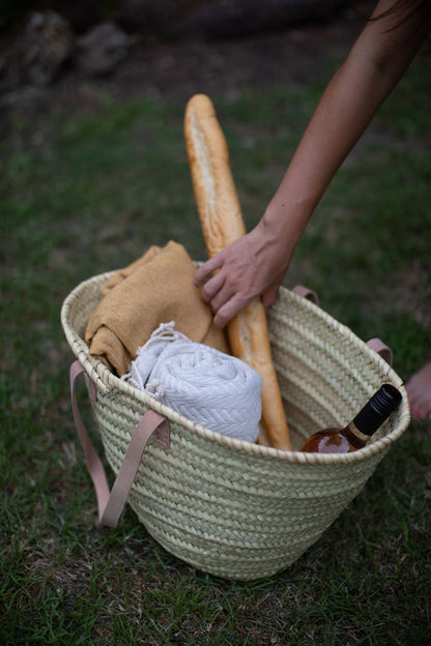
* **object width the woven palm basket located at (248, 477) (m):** 0.433
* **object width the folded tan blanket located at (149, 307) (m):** 0.178
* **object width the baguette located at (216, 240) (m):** 0.063
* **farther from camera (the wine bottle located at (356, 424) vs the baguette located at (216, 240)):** baguette
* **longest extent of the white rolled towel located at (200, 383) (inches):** 6.8
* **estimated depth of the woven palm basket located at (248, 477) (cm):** 91.5
